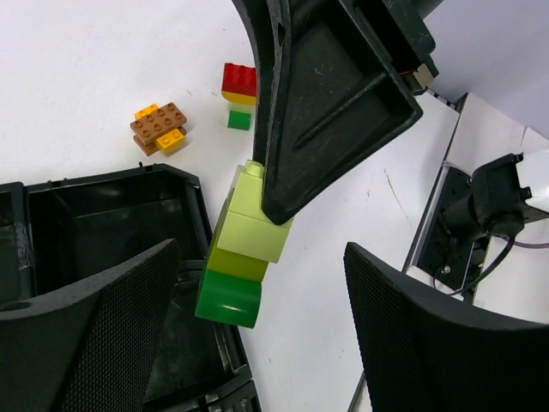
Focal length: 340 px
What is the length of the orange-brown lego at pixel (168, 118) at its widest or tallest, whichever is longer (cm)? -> 6.6 centimetres.
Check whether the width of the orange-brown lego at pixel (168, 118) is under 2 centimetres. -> No.
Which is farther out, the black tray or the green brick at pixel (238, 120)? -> The green brick.
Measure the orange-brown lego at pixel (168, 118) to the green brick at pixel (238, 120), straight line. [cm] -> 10.2 centimetres.
